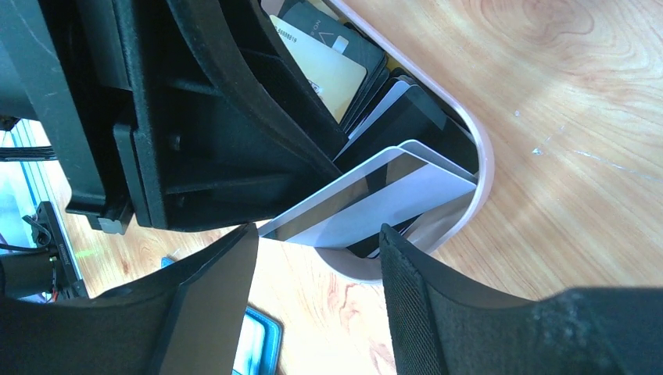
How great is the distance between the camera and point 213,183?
0.116 meters

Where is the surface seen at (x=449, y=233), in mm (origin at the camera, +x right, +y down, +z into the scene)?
(50, 20, 137)

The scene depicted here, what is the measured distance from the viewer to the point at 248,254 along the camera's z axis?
132 mm

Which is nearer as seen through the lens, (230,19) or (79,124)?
(79,124)

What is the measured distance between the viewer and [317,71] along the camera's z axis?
193 millimetres

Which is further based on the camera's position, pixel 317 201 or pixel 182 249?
pixel 182 249

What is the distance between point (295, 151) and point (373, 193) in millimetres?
35

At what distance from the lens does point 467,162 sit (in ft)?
0.494

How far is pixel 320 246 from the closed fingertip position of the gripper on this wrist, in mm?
23

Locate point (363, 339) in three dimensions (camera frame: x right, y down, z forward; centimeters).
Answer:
(2.3, 9.8, 21.4)

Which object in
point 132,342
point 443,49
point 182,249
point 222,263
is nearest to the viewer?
point 132,342

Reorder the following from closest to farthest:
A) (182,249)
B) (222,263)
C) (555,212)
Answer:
(222,263)
(555,212)
(182,249)

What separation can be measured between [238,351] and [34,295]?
1.233 feet

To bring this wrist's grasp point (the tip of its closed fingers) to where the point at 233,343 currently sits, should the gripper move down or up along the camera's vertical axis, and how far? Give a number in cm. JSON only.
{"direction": "down", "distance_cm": 3.4}

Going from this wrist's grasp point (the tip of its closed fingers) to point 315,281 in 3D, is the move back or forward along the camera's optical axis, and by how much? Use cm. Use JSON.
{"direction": "forward", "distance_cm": 8.4}

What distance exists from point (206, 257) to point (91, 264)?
1.452 feet

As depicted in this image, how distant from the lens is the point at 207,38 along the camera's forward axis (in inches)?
2.99

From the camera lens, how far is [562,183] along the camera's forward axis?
0.499 feet

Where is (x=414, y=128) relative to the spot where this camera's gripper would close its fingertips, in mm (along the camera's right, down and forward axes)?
(45, -45, 3)

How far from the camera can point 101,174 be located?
0.099 m

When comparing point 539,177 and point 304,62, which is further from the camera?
point 304,62

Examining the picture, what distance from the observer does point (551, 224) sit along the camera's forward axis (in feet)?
0.509

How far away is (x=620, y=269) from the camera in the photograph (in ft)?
0.466

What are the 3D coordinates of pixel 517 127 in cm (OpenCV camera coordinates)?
(9.1, -2.8, 16.1)

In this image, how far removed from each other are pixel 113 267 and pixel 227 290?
38.0 centimetres

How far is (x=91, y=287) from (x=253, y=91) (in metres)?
0.479

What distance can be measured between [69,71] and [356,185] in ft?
0.287
